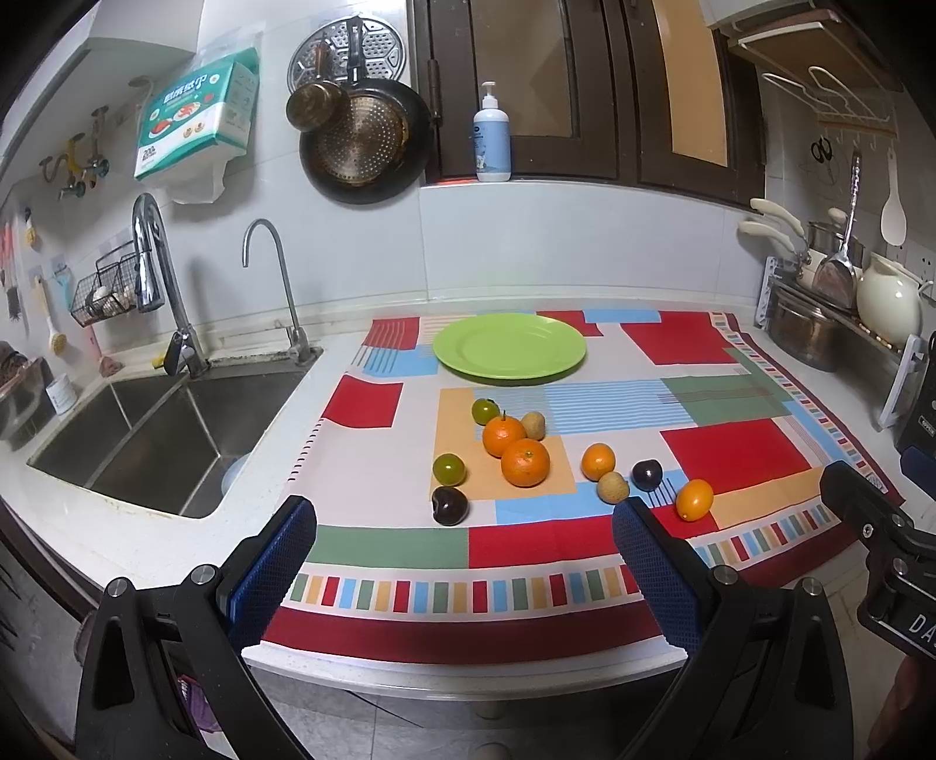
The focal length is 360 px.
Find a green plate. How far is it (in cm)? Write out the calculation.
Position in the image: (498, 346)
Edge pixels: (433, 346), (585, 346)
Size in pixels = 585 − 433 = 152 px
Physical size ≈ 21.7 cm
Distance from the camera = focal length × physical size ÷ size in pixels = 360 × 21.7 ÷ 152 = 51.4 cm
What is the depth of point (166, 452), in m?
0.506
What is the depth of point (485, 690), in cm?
15.6
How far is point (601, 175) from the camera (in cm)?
54.1
